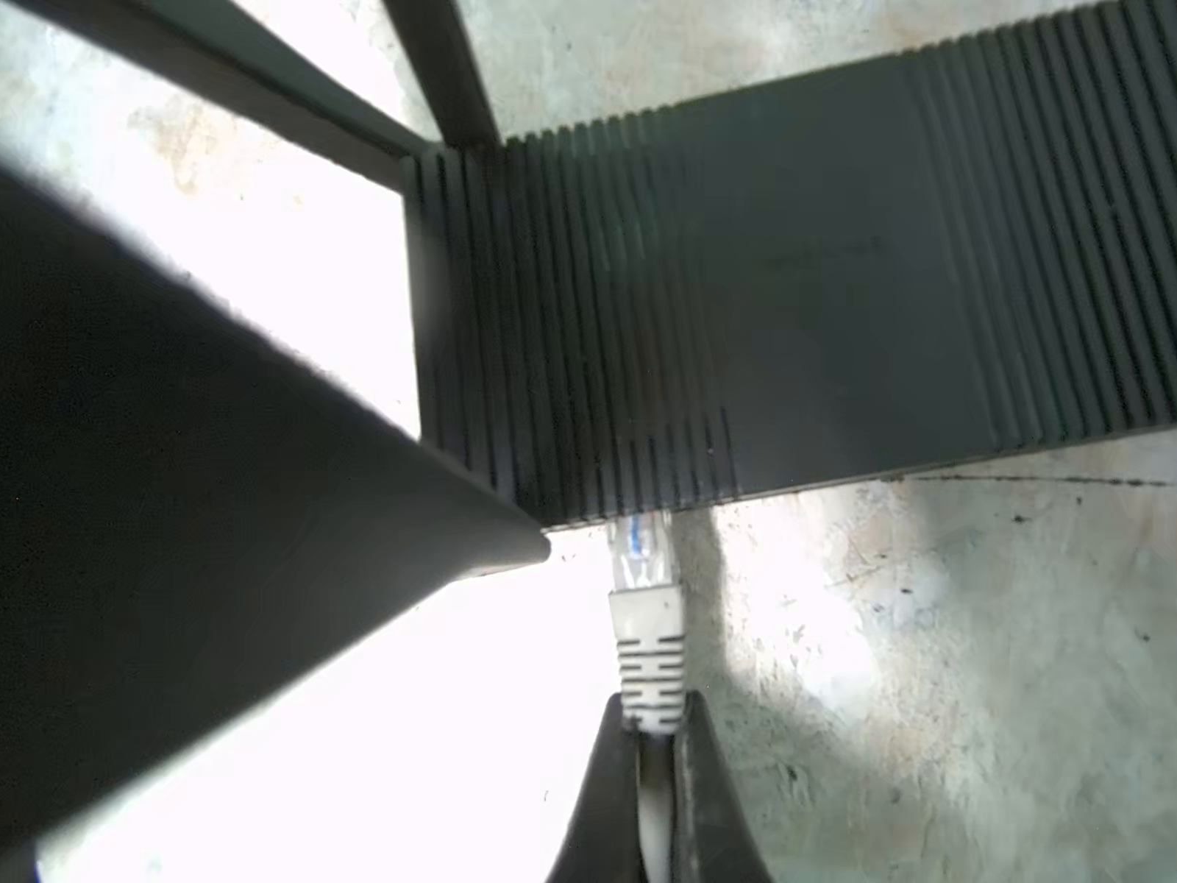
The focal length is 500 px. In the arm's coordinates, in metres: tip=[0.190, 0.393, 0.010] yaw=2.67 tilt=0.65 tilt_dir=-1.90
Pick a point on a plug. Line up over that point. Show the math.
Plug: at (643, 550)
Going straight down, the gripper lands at: (651, 709)
Offset right in the picture ≈ 0.001 m
Offset up in the picture ≈ 0.030 m
Picture right, in the arm's axes = (cos(yaw), sin(yaw)) = (cos(2.67), sin(2.67)) = (-0.891, 0.454)
Picture up, in the arm's axes = (-sin(yaw), cos(yaw)) = (-0.454, -0.891)
Move = offset right * picture right + offset up * picture up = 0.001 * (-0.891, 0.454) + 0.030 * (-0.454, -0.891) = (-0.015, -0.026) m
New position = tip + move = (0.190, 0.393) + (-0.015, -0.026) = (0.175, 0.367) m
Length of the move = sqrt((-0.015)^2 + (-0.026)^2) = 0.030 m
Lined up before the move (within 0.02 m)? 0.030 >= 0.02, so no
